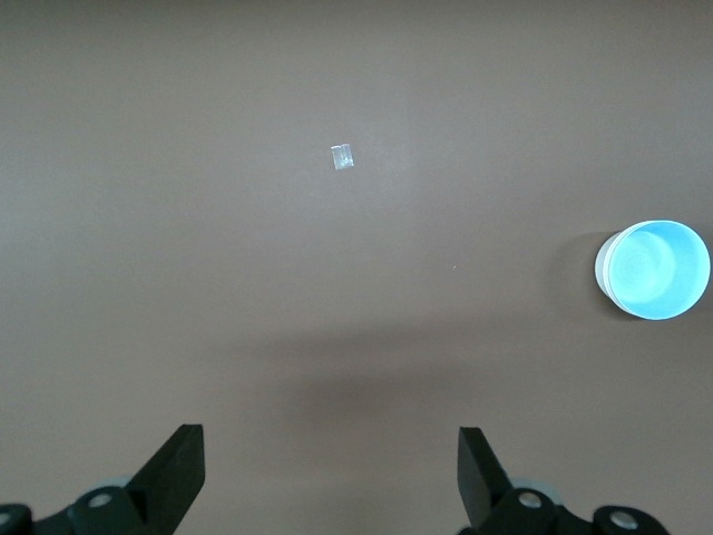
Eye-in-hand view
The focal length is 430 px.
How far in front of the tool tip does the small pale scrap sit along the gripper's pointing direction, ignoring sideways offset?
The axial distance from the jaws to the small pale scrap is 39 cm.
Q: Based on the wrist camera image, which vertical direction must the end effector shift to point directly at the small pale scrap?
Aiming the end effector at the small pale scrap requires, in the camera image, a move up.
